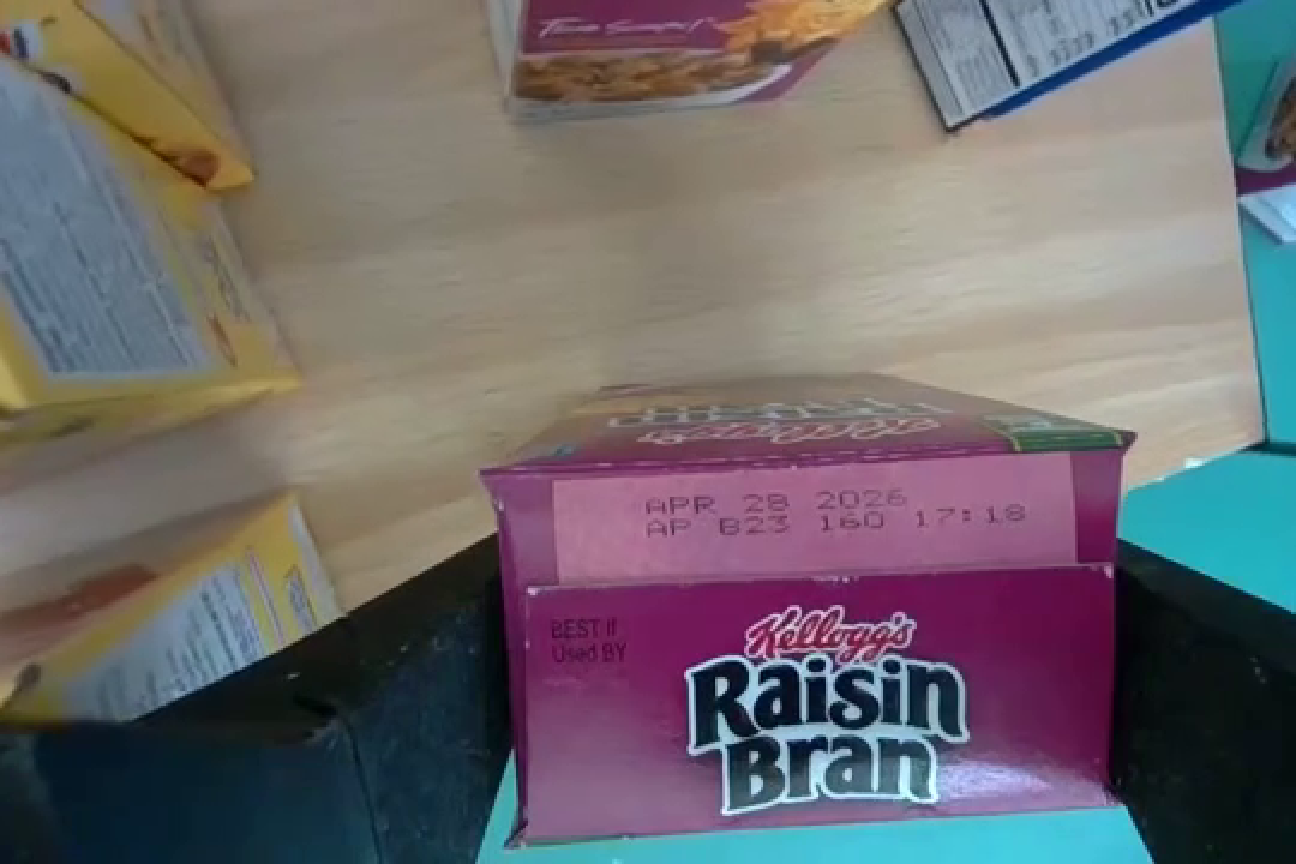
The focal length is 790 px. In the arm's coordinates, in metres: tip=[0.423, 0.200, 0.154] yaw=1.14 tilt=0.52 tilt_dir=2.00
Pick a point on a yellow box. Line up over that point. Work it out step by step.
Yellow box: at (123, 625)
Where the gripper would land: (818, 567)
Error right in the image ≈ -0.083 m
Error up in the image ≈ -0.004 m
Image right, in the arm's axes = (cos(yaw), sin(yaw)) = (cos(1.14), sin(1.14)) = (0.418, 0.909)
Image up, in the arm's axes = (-sin(yaw), cos(yaw)) = (-0.909, 0.418)
Move = error right × image right + error up × image up = -0.083 × (0.418, 0.909) + (-0.004) × (-0.909, 0.418) = (-0.031, -0.077) m
New position = tip + move = (0.423, 0.200) + (-0.031, -0.077) = (0.392, 0.123) m
Distance to move = √((-0.031)² + (-0.077)²) = 0.083 m
Already lined up (within 0.02 m)? 0.083 ≥ 0.02, so no
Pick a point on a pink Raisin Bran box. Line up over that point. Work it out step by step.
Pink Raisin Bran box: at (805, 548)
Where the gripper would land: (818, 567)
Error right in the image ≈ -0.011 m
Error up in the image ≈ 0.005 m
Image right, in the arm's axes = (cos(yaw), sin(yaw)) = (cos(1.14), sin(1.14)) = (0.418, 0.909)
Image up, in the arm's axes = (-sin(yaw), cos(yaw)) = (-0.909, 0.418)
Move = error right × image right + error up × image up = -0.011 × (0.418, 0.909) + 0.005 × (-0.909, 0.418) = (-0.009, -0.008) m
New position = tip + move = (0.423, 0.200) + (-0.009, -0.008) = (0.414, 0.192) m
Distance to move = √((-0.009)² + (-0.008)²) = 0.012 m
Already lined up (within 0.02 m)? 0.012 < 0.02, so yes
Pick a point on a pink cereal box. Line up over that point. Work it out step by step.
Pink cereal box: at (639, 56)
Where the gripper would land: (818, 567)
Error right in the image ≈ -0.012 m
Error up in the image ≈ 0.098 m
Image right, in the arm's axes = (cos(yaw), sin(yaw)) = (cos(1.14), sin(1.14)) = (0.418, 0.909)
Image up, in the arm's axes = (-sin(yaw), cos(yaw)) = (-0.909, 0.418)
Move = error right × image right + error up × image up = -0.012 × (0.418, 0.909) + 0.098 × (-0.909, 0.418) = (-0.094, 0.030) m
New position = tip + move = (0.423, 0.200) + (-0.094, 0.030) = (0.329, 0.230) m
Distance to move = √((-0.094)² + 0.030²) = 0.099 m
Already lined up (within 0.02 m)? 0.099 ≥ 0.02, so no
